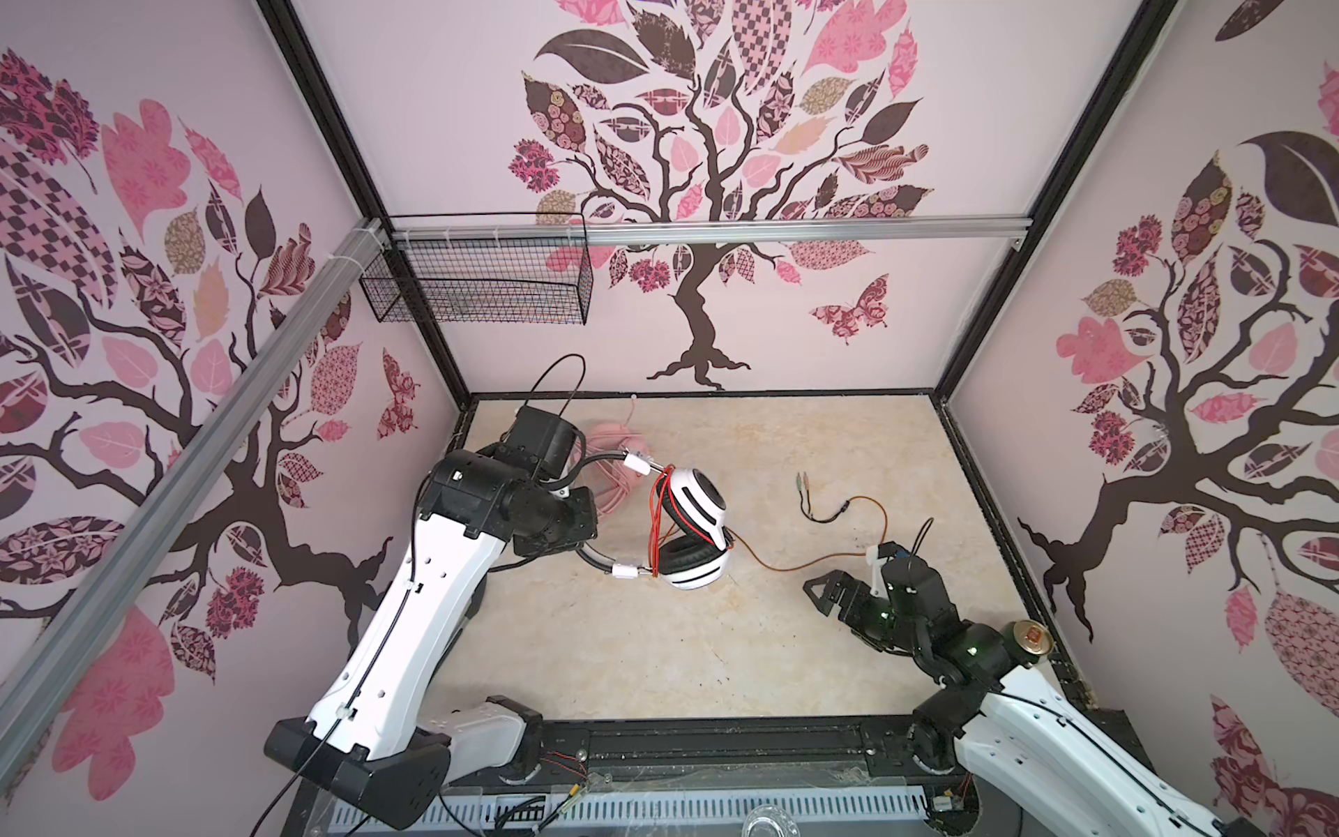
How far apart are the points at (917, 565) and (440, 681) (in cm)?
76.0
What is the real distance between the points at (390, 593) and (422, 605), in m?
0.031
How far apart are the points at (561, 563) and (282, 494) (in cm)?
44.7
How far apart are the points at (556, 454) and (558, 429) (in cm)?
2.6
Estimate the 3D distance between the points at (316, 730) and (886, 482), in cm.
100.7
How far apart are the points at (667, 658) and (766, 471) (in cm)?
43.6
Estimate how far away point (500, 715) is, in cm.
62.3
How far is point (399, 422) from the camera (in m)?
1.009
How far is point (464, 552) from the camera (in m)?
0.416
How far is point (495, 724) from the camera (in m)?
0.592
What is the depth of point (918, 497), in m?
1.049
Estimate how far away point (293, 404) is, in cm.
73.1
